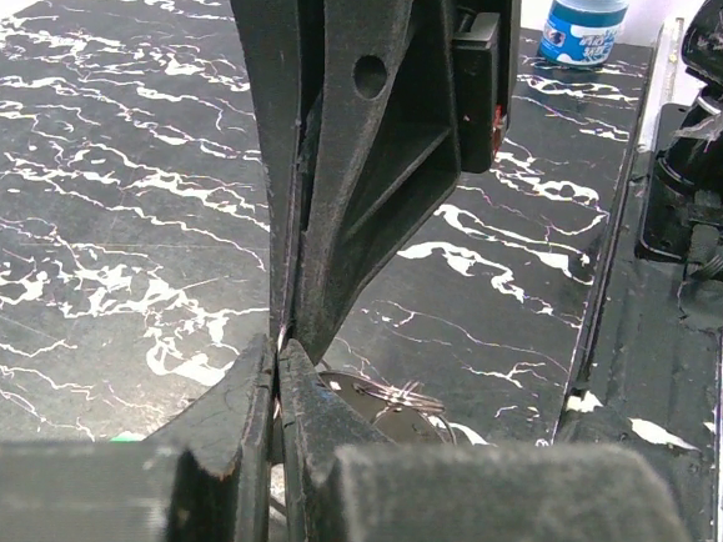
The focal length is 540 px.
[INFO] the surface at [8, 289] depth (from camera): 32 cm
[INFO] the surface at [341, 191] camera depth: 13 cm
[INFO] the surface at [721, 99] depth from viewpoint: 38 cm
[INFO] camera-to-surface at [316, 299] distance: 14 cm
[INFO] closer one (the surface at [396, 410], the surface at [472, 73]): the surface at [472, 73]
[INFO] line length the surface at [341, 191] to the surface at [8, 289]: 30 cm
